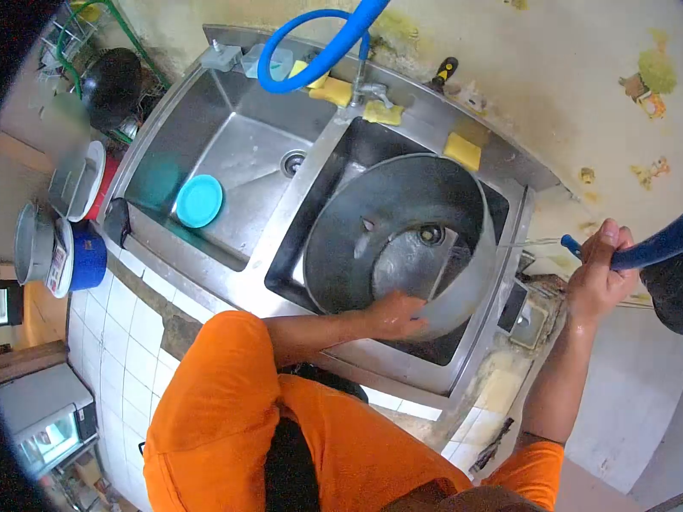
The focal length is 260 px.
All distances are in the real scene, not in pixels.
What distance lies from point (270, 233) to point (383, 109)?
43.0 centimetres

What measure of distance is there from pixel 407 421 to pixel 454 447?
1.652 ft

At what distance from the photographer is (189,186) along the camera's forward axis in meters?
0.868

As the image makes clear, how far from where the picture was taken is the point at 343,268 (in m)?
0.796

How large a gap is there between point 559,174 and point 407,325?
59.8 cm

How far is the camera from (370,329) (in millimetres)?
412

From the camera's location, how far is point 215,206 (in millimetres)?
863

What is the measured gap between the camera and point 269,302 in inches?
22.35

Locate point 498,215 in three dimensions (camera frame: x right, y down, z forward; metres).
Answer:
(0.434, -0.115, 0.634)

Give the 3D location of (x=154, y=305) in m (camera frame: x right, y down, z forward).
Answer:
(-1.236, 0.310, 1.370)

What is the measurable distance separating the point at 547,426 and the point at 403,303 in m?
0.309

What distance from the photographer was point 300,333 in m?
0.374

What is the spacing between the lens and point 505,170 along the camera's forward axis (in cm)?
61.7

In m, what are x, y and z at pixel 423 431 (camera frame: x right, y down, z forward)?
(0.503, 1.165, 1.390)

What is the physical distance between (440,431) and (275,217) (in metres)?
1.731

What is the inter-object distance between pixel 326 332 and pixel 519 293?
4.138 feet

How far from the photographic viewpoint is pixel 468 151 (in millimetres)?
614

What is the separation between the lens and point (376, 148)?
2.806 feet
